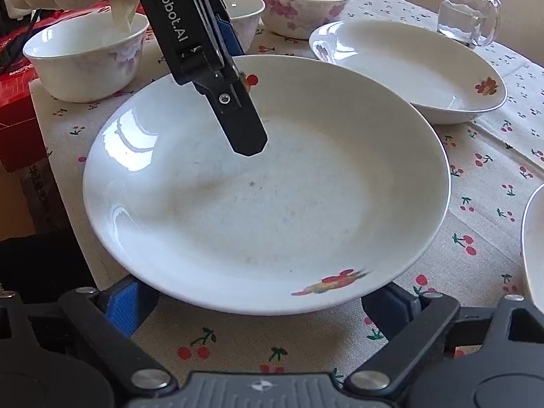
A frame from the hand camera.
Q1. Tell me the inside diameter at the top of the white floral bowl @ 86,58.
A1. about 102 millimeters

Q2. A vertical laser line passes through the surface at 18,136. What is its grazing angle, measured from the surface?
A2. about 3 degrees

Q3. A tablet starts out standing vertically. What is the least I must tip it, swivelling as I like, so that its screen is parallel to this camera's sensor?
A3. about 47 degrees

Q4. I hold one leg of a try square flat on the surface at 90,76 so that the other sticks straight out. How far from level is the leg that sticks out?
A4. about 21 degrees

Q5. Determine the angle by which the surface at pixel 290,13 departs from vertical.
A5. about 16 degrees

